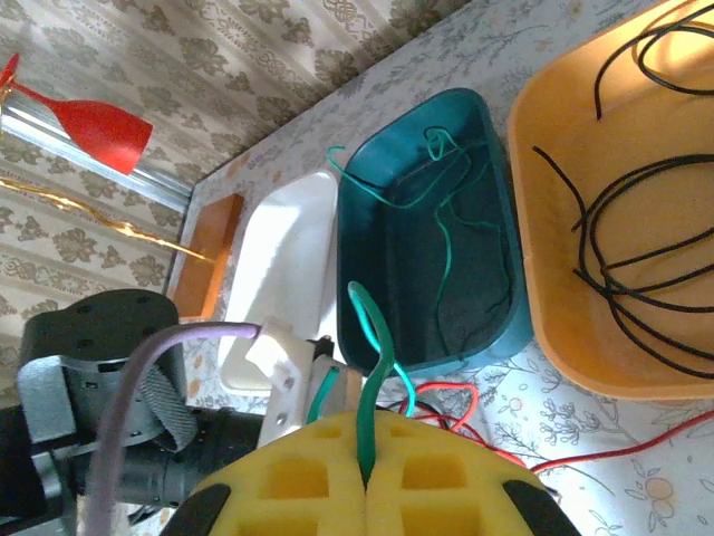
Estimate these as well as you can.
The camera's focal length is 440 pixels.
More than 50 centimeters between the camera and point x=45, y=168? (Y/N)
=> Y.
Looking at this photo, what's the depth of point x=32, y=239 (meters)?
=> About 0.743 meters.
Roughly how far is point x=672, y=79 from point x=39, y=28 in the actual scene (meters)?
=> About 0.772 meters.
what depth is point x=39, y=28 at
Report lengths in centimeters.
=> About 61.2 centimeters.
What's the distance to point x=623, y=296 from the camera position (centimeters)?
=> About 28.6 centimeters.
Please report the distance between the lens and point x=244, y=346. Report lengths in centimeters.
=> About 50.3 centimeters.
